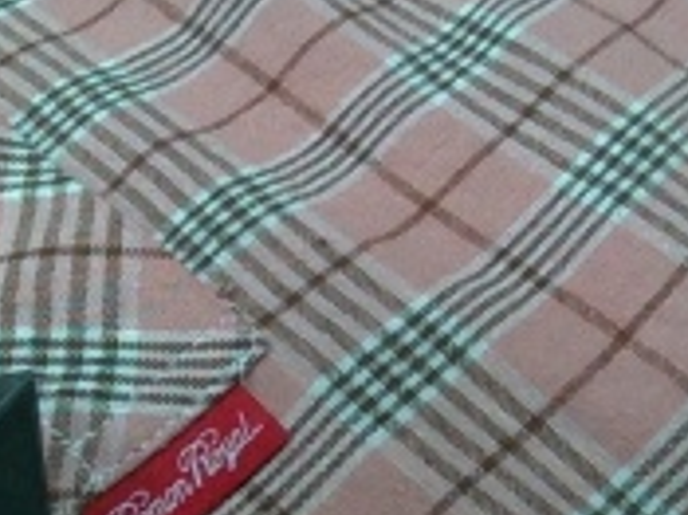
nearer to lens (the spot at 678,127 / the spot at 21,513): spot at 21,513
distance camera to the spot at 292,316 (m): 0.108
the spot at 615,493 camera range (m): 0.095
lens-to-spot at 159,351 distance (m): 0.104
distance from camera to the spot at 49,202 (m): 0.117
camera depth of the spot at 265,359 (m): 0.105
